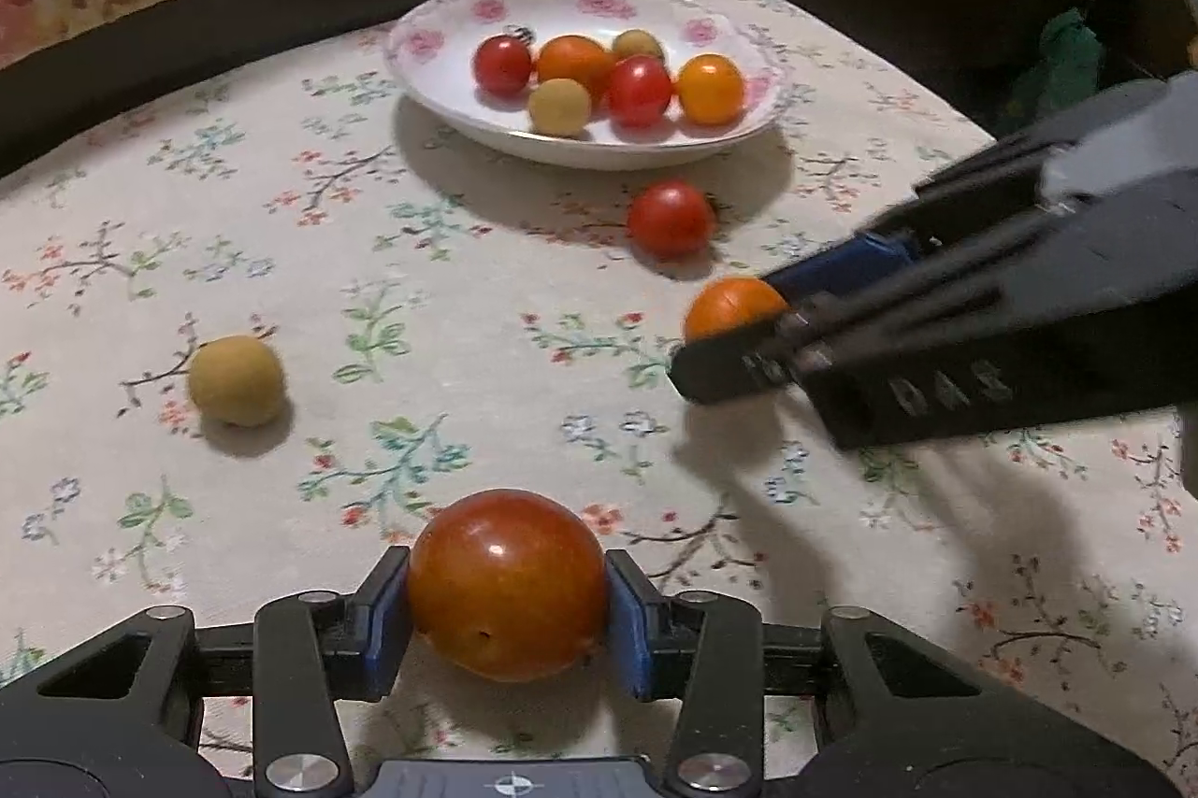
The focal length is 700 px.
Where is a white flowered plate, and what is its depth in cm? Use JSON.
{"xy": [428, 49], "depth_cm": 30.4}
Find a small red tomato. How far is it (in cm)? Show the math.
Position in the image: (672, 221)
Opposite edges: (652, 184), (688, 254)
Apparent size = √((688 − 652)² + (254 − 184)²) = 79 px
True size ≈ 2.8 cm
Depth = focal length × true size / apparent size = 700 × 2.8 / 79 = 24.8 cm
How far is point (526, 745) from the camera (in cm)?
14.9
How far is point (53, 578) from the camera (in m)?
0.163
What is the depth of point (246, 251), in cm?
24.5
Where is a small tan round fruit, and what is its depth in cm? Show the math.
Position in the image: (236, 382)
Opposite edges: (236, 335), (236, 424)
Apparent size = 424 − 335 = 89 px
True size ≈ 2.5 cm
Depth = focal length × true size / apparent size = 700 × 2.5 / 89 = 19.7 cm
